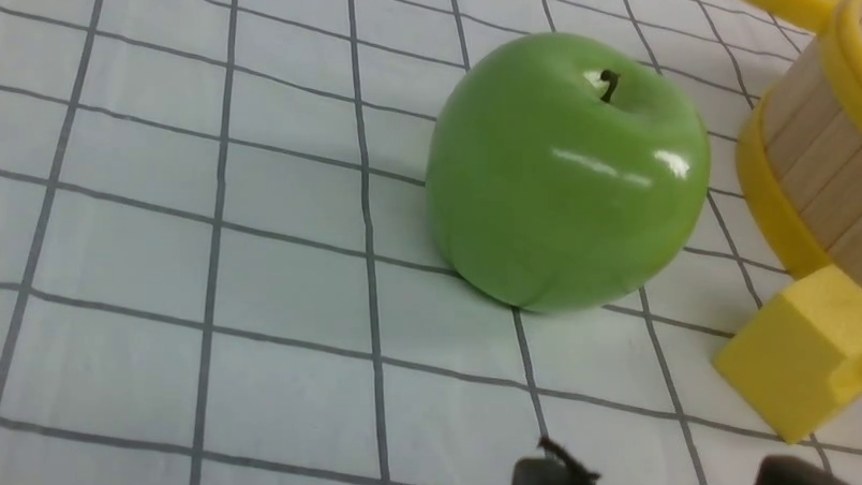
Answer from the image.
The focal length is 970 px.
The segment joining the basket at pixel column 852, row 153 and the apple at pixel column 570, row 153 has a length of 0.147 m.
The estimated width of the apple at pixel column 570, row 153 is 0.076 m.
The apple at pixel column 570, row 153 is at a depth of 0.253 m.
